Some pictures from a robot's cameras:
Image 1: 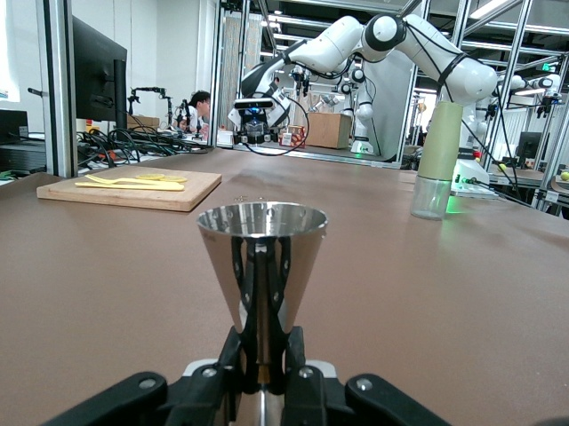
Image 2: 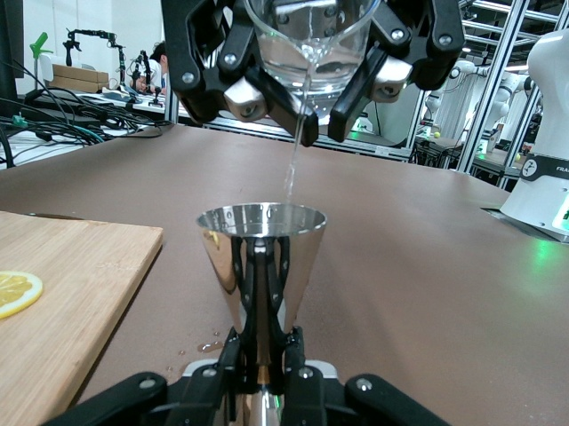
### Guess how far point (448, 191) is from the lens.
Somewhere near 98.6 cm.

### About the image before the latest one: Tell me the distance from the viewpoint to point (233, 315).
It's 13.0 cm away.

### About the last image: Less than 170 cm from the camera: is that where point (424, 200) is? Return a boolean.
True

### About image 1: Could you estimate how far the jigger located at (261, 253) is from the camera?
Around 11.1 cm.

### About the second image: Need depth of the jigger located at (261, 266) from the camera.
Roughly 11.3 cm from the viewpoint.

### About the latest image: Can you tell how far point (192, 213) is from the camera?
About 48.4 cm from the camera.

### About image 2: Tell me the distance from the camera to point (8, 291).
Around 23.2 cm.

